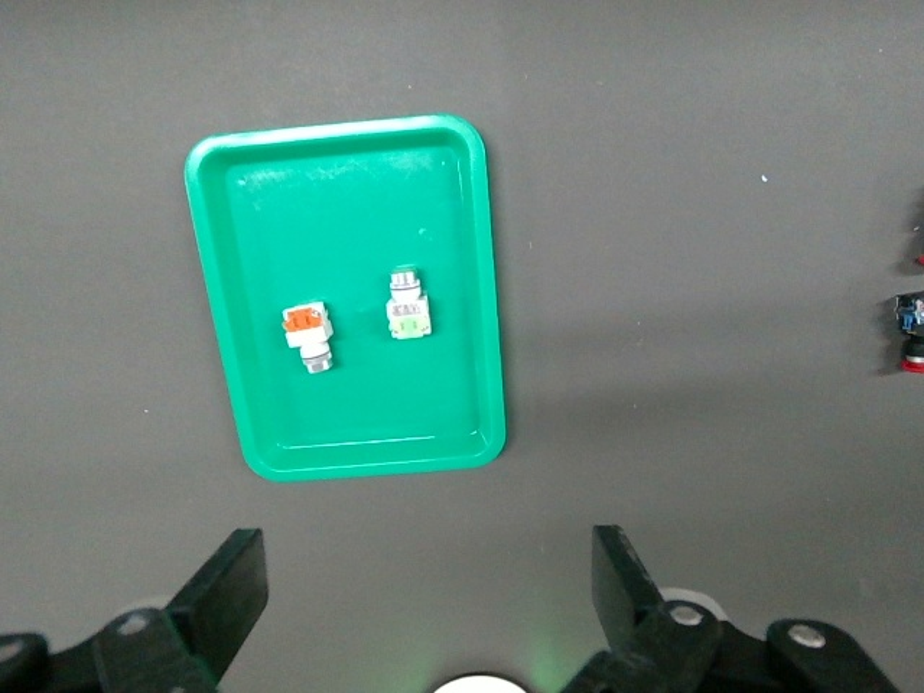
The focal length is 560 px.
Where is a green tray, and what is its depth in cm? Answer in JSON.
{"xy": [309, 212], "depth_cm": 51.9}
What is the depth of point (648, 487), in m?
0.597
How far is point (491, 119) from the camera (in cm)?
49.7
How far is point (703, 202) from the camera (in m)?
0.516
